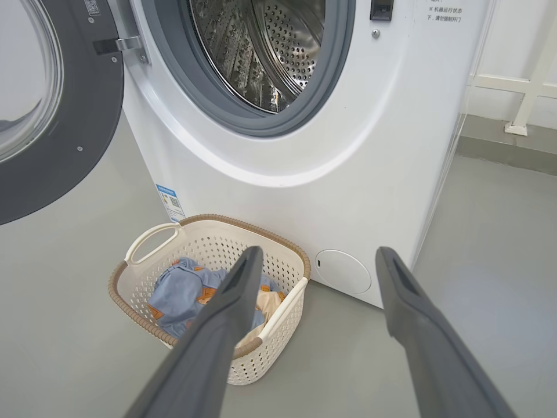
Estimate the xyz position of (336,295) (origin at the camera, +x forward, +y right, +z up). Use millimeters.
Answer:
(540, 109, -164)

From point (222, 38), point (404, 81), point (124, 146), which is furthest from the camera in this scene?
point (124, 146)

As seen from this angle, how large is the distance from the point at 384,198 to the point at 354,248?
112mm

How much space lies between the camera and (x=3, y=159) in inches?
16.05

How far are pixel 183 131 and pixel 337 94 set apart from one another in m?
0.307

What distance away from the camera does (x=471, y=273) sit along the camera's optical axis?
0.553 metres

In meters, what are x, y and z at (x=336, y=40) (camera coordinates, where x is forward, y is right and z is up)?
(0.299, 0.061, 0.178)

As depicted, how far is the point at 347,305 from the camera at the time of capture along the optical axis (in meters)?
0.520

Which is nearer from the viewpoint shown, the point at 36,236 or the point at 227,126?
the point at 227,126

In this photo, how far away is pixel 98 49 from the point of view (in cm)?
43.1

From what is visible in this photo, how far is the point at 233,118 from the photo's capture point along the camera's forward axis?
1.489 ft

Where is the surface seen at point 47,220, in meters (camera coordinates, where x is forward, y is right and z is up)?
(0.830, -0.624, -0.032)

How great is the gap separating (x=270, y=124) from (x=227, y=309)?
1.220 feet

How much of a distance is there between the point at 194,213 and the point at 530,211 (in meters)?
0.851

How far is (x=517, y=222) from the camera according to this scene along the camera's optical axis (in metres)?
0.663

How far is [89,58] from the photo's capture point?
0.426 m

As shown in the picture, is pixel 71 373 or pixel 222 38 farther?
pixel 222 38

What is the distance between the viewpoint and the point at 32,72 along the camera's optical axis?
38.9 centimetres

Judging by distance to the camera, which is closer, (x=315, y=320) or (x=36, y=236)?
(x=315, y=320)

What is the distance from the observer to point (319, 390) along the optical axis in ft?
1.359

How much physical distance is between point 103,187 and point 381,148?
92.2cm

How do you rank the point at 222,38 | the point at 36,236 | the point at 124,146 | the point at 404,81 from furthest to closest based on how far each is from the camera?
the point at 124,146 > the point at 36,236 > the point at 222,38 > the point at 404,81

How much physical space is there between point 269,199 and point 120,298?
0.254 meters
